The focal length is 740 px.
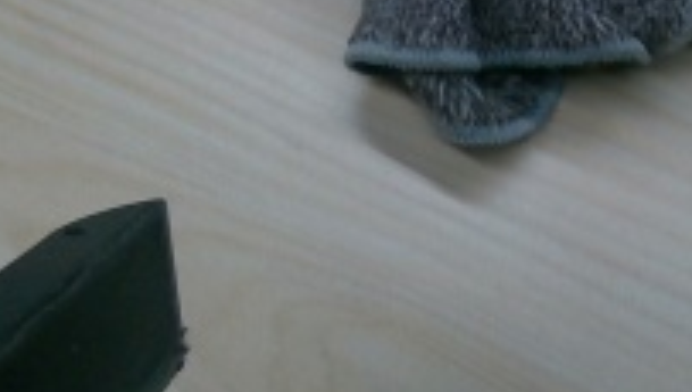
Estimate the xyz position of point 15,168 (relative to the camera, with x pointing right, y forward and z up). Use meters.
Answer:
(-0.089, 0.219, 0.008)

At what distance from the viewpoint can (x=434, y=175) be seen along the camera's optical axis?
0.667 feet

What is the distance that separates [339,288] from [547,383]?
57 mm

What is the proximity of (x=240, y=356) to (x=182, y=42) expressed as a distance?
100 millimetres

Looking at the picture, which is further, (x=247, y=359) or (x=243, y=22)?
(x=243, y=22)

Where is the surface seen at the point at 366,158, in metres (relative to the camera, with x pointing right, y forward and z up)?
(0.006, 0.208, 0.010)

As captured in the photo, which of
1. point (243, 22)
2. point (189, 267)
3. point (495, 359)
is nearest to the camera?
point (495, 359)

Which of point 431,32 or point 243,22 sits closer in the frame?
point 431,32

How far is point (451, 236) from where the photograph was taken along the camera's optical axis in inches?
7.65

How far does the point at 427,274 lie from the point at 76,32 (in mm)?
133

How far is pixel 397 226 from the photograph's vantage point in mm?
198

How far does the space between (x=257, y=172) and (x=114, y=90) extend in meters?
0.052

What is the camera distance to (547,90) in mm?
205

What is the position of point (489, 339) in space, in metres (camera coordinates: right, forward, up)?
(0.036, 0.181, -0.035)

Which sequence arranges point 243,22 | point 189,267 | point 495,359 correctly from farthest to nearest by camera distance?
point 243,22 → point 189,267 → point 495,359

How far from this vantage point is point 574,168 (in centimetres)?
19.9

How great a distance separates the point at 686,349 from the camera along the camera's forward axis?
173mm

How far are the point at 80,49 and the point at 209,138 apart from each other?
5.3 cm

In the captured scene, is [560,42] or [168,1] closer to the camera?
[560,42]

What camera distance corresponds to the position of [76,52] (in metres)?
0.235

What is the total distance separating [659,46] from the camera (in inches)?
7.64

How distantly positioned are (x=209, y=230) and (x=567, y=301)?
9.5 cm

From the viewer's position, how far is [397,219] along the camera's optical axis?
0.652 feet
